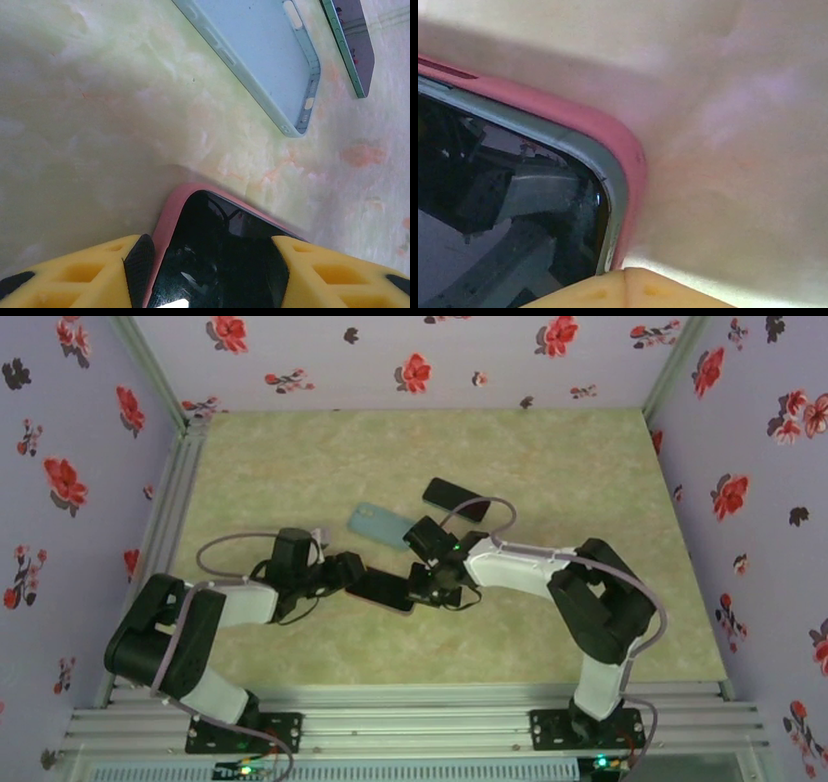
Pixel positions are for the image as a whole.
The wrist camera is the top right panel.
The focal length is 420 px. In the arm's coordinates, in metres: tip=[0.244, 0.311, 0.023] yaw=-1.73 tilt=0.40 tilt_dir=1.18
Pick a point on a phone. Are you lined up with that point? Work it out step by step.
Phone: pixel (429, 189)
Spot straight below the gripper: (641, 259)
Gap right in the picture ~ -0.049 m
Gap up in the picture ~ 0.019 m
Picture right, in the arm's axes = (cos(yaw), sin(yaw)) = (cos(-1.73), sin(-1.73)) = (-0.159, -0.987)
Picture up, in the arm's axes = (-sin(yaw), cos(yaw)) = (0.987, -0.159)
Move = gap right * picture right + gap up * picture up = -0.049 * (-0.159, -0.987) + 0.019 * (0.987, -0.159) = (0.027, 0.045) m
Goal = tip + move = (0.244, 0.311) + (0.027, 0.045) = (0.271, 0.356) m
Distance to move = sqrt(0.027**2 + 0.045**2) = 0.052 m
Lined up (within 0.02 m)? 0.052 >= 0.02, so no
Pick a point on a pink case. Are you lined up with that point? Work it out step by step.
Pink case: pixel (539, 106)
Spot straight below the gripper: (641, 259)
Gap right in the picture ~ -0.019 m
Gap up in the picture ~ 0.039 m
Picture right, in the arm's axes = (cos(yaw), sin(yaw)) = (cos(-1.73), sin(-1.73)) = (-0.159, -0.987)
Picture up, in the arm's axes = (-sin(yaw), cos(yaw)) = (0.987, -0.159)
Move = gap right * picture right + gap up * picture up = -0.019 * (-0.159, -0.987) + 0.039 * (0.987, -0.159) = (0.042, 0.013) m
Goal = tip + move = (0.244, 0.311) + (0.042, 0.013) = (0.286, 0.324) m
Distance to move = sqrt(0.042**2 + 0.013**2) = 0.044 m
Lined up (within 0.02 m)? 0.044 >= 0.02, so no
